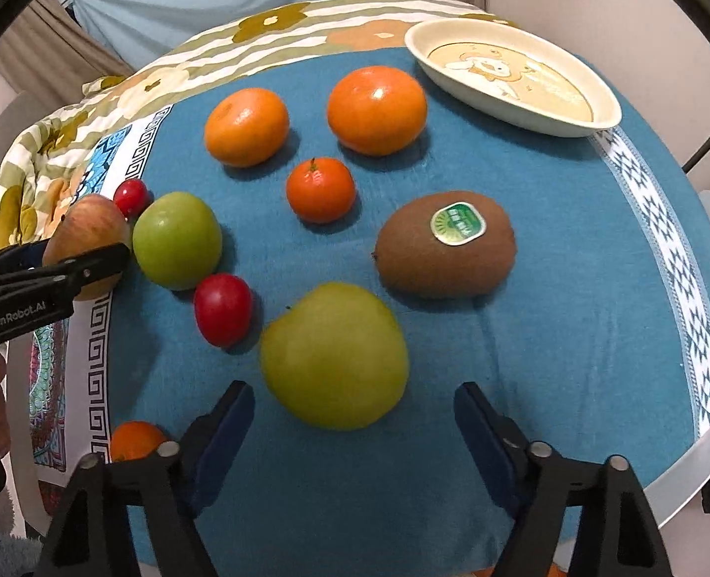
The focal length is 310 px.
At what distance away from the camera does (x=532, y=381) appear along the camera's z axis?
0.404 feet

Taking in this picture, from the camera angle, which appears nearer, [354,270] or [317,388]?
[317,388]

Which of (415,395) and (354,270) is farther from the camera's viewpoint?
(354,270)

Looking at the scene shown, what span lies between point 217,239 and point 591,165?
0.878ft

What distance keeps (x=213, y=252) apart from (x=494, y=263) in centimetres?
13.7

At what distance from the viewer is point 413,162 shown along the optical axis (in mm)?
178

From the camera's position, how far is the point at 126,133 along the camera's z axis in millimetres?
257

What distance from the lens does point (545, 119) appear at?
0.148 meters

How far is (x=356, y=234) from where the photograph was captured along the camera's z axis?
16.2cm

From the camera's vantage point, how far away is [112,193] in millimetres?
212

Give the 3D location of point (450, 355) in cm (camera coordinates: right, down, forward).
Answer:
(4.4, 3.0, 13.3)

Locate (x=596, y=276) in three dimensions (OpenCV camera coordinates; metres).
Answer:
(0.143, -0.010, 0.138)

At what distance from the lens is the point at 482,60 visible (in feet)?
0.720

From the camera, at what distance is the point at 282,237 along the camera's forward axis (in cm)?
16.7

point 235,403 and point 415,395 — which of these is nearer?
point 235,403

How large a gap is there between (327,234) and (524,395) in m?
0.131

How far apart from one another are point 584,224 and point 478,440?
0.516 ft
